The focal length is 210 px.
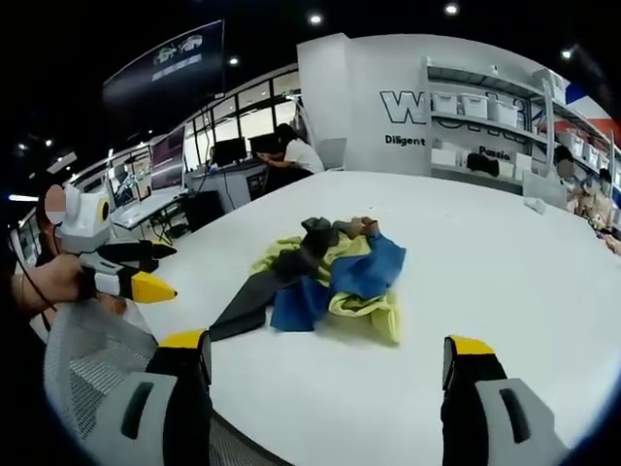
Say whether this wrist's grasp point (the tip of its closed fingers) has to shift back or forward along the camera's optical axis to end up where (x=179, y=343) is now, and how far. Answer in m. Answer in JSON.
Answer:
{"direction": "back", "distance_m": 0.054}

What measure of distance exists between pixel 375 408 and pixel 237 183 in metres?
2.377

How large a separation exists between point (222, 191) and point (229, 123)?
2.653 metres

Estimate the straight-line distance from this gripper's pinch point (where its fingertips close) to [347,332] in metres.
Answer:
0.122

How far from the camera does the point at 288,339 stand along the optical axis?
232mm

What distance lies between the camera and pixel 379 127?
2.317 m

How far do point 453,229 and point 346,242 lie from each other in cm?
28.8

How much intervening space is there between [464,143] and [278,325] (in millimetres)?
2826

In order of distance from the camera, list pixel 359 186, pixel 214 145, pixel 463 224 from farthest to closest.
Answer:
1. pixel 214 145
2. pixel 359 186
3. pixel 463 224

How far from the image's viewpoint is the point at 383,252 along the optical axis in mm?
368

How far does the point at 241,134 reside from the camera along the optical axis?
12.095 feet

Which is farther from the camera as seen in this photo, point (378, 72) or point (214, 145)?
point (214, 145)

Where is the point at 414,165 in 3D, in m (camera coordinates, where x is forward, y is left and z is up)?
(2.346, -1.206, 1.020)

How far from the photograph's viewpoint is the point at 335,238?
1.078 feet

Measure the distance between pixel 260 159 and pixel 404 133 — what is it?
5.989 ft

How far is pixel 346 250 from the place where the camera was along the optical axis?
37.2cm

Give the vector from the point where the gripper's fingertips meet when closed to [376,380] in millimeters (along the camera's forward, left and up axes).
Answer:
(45, -45, -86)

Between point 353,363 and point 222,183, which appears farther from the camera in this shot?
point 222,183

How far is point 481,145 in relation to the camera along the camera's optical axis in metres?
1.776

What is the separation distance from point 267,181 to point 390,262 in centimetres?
218.9

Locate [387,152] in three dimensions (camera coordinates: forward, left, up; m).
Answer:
(2.438, -0.866, 1.206)

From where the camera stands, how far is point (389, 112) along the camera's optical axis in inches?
84.90

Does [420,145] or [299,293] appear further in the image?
[420,145]

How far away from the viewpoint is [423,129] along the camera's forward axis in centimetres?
207.2

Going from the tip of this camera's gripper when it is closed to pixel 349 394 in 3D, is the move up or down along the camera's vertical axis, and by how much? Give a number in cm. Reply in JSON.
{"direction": "down", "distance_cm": 9.5}

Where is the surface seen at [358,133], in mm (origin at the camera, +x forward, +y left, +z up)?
(2471, -490, 1500)

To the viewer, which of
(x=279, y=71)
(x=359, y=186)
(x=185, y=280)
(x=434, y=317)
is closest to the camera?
(x=434, y=317)
